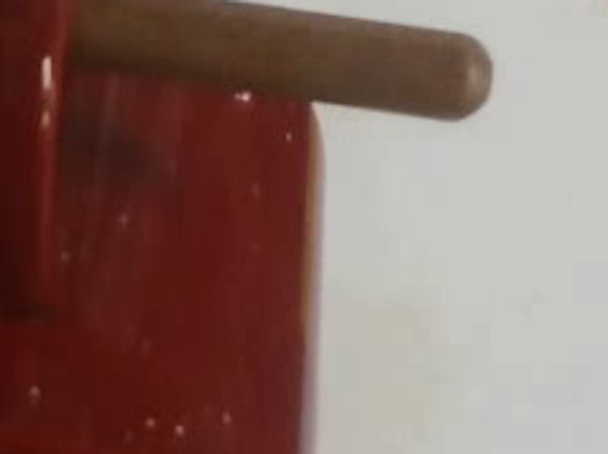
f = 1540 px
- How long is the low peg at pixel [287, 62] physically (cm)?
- About 4.2 centimeters, I think.
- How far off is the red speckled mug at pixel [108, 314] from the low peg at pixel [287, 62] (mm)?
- Around 37 millimeters, point to point.
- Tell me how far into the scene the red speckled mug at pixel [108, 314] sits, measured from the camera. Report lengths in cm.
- About 17.3 centimeters from the camera.
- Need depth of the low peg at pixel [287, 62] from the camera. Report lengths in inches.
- Its depth is about 6.0 inches.
